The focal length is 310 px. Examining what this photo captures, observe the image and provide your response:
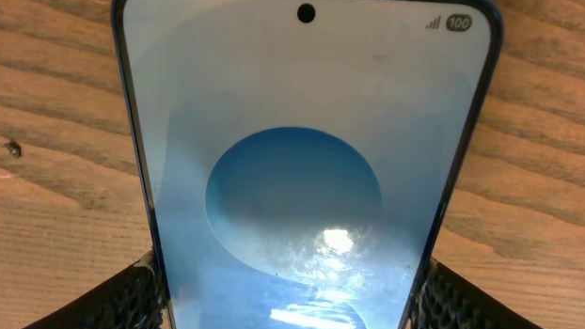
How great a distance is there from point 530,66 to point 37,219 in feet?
0.574

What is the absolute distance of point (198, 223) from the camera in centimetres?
7.7

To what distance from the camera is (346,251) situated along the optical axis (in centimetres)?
7.9

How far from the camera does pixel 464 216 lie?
4.55 inches

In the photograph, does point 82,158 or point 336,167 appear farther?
point 82,158

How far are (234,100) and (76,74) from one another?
6.1cm

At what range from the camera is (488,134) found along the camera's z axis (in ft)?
0.338

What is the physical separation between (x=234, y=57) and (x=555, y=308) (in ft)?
0.573

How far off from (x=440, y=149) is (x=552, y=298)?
12.5cm

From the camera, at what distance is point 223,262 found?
0.082m

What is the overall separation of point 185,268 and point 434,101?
7.5 cm

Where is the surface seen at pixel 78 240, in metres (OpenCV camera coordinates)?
(-0.081, 0.029, 0.114)

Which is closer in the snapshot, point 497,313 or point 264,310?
point 497,313

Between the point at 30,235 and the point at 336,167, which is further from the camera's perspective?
the point at 30,235

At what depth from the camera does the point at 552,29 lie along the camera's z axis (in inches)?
3.57

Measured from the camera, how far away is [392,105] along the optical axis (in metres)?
0.062

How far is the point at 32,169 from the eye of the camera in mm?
102

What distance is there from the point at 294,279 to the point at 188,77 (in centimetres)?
5.8

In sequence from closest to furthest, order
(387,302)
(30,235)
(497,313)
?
(497,313), (387,302), (30,235)

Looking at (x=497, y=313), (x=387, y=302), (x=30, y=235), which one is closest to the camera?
(x=497, y=313)

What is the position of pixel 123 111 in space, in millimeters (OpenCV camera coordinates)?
(-53, -17, 95)

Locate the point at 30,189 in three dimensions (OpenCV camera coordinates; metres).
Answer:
(-0.091, 0.009, 0.104)

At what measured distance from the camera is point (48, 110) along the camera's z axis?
0.094m
